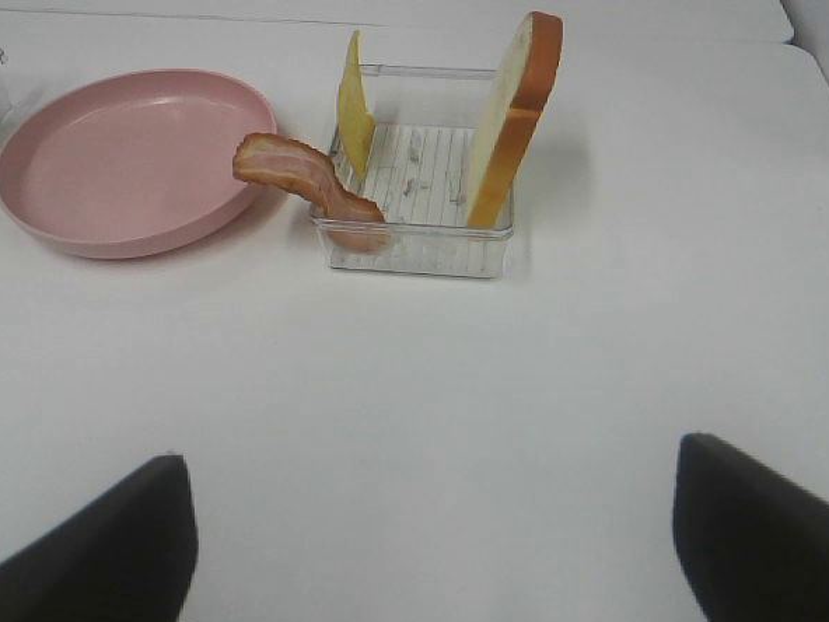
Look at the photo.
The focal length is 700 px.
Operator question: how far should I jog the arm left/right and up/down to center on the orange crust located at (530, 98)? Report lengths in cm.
Right 6.9 centimeters; up 4.2 centimeters

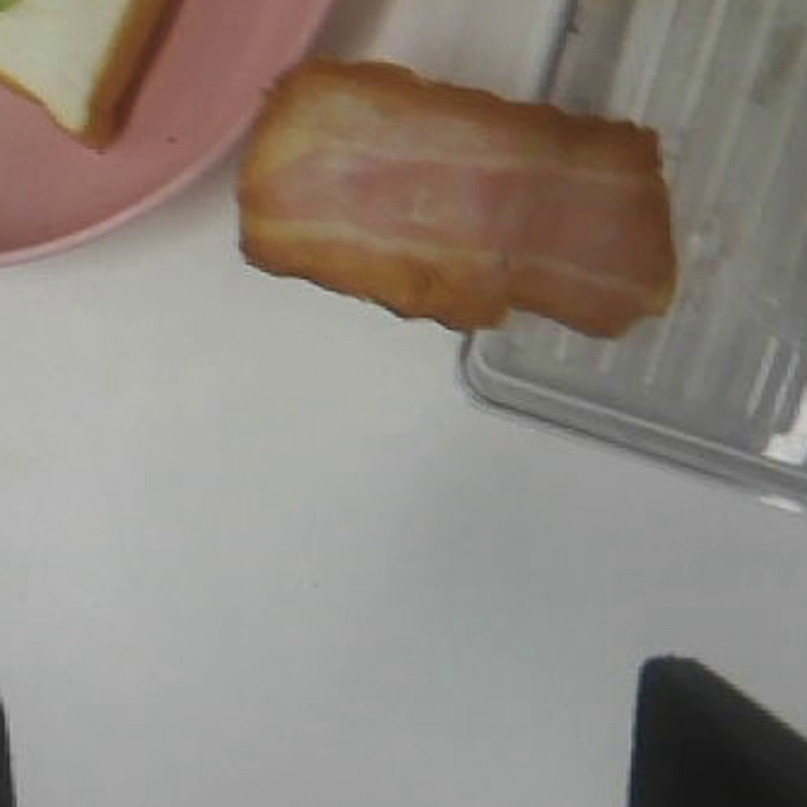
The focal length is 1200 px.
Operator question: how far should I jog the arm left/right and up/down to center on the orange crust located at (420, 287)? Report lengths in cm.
Right 2.6 centimeters; up 1.7 centimeters

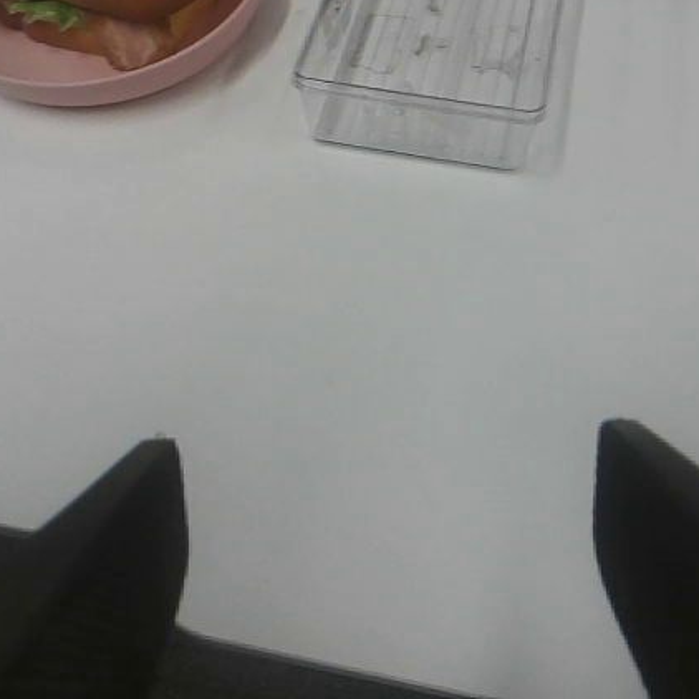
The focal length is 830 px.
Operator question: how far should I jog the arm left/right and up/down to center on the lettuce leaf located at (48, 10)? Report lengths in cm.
Left 18.1 centimeters; up 4.1 centimeters

